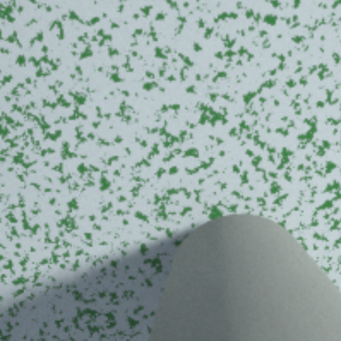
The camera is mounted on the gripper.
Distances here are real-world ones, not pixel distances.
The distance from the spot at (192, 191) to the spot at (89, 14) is 2.8 inches.
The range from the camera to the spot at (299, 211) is 8.0 inches.
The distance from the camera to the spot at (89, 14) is 7.4 inches.
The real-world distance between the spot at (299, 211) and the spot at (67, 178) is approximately 3.5 inches.
